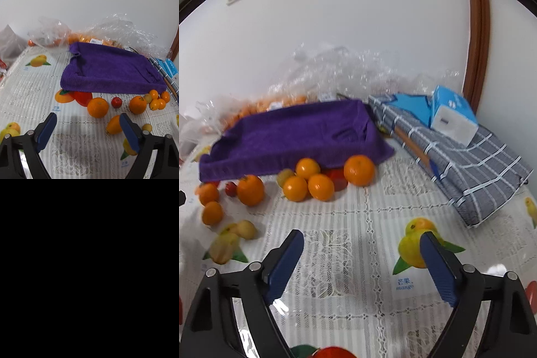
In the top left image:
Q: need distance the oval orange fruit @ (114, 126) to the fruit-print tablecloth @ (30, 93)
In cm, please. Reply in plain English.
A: The oval orange fruit @ (114, 126) and the fruit-print tablecloth @ (30, 93) are 18.9 centimetres apart.
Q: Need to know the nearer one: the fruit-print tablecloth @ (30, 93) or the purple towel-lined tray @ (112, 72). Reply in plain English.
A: In the depth comparison of the fruit-print tablecloth @ (30, 93) and the purple towel-lined tray @ (112, 72), the closer one is the fruit-print tablecloth.
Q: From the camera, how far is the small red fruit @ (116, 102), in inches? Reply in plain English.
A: The estimated depth of the small red fruit @ (116, 102) from the camera is 7.3 inches.
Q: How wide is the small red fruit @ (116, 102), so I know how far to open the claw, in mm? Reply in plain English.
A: From the image, the width of the small red fruit @ (116, 102) is estimated at 25 millimetres.
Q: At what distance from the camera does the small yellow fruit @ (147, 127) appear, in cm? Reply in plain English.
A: The small yellow fruit @ (147, 127) lies at roughly 15.3 centimetres from the camera.
